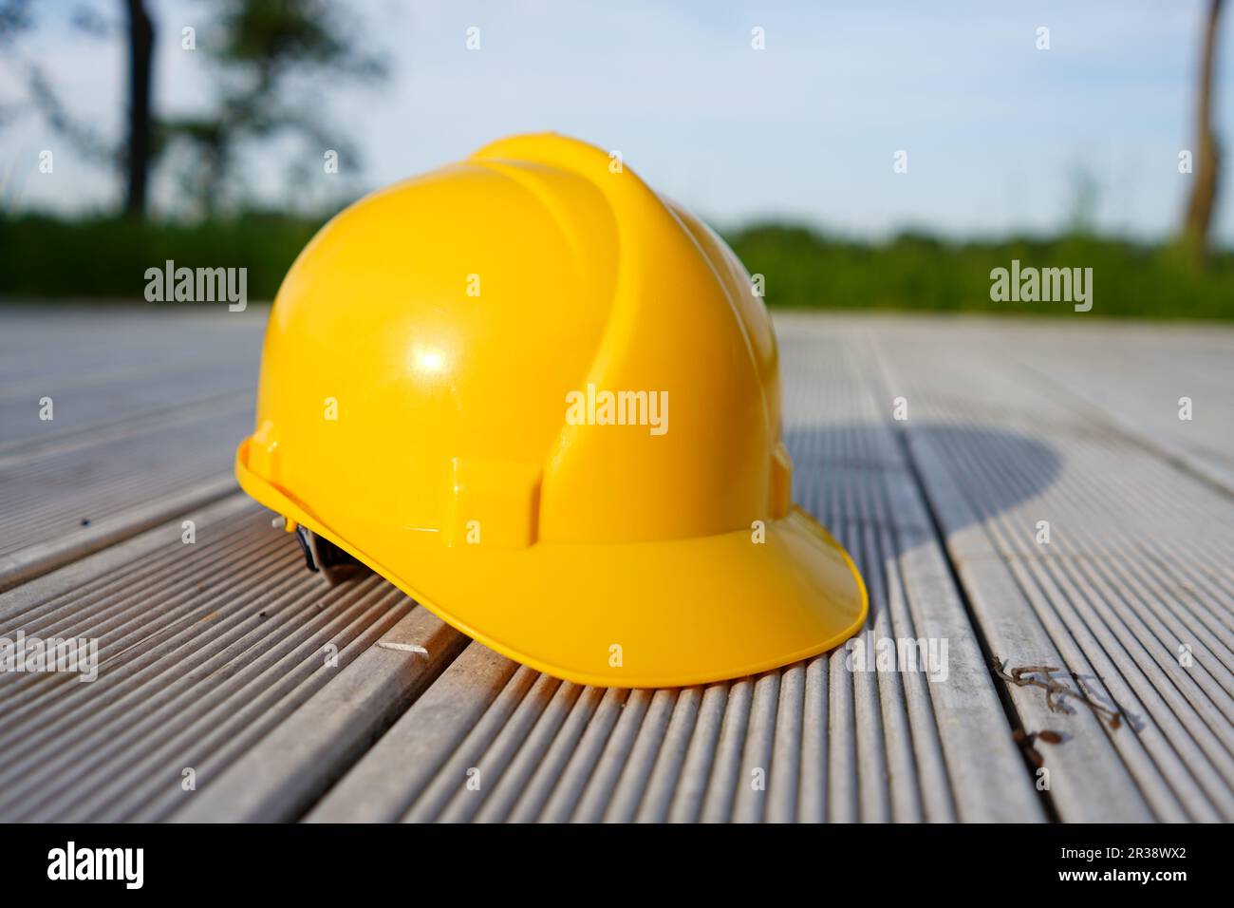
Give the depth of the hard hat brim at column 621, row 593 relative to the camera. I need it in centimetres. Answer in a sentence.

The depth is 47.0cm.

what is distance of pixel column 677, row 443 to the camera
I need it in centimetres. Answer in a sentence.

Pixel column 677, row 443 sits about 48.6cm away.

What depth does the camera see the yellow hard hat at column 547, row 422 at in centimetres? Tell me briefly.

Approximately 47.7cm.

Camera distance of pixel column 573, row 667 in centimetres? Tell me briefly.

Estimated at 44.5cm.

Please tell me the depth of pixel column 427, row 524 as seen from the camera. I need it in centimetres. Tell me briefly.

About 48.6cm.

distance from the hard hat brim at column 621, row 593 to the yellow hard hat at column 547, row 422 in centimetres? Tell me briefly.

roughly 7.4cm

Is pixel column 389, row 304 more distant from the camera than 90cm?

no

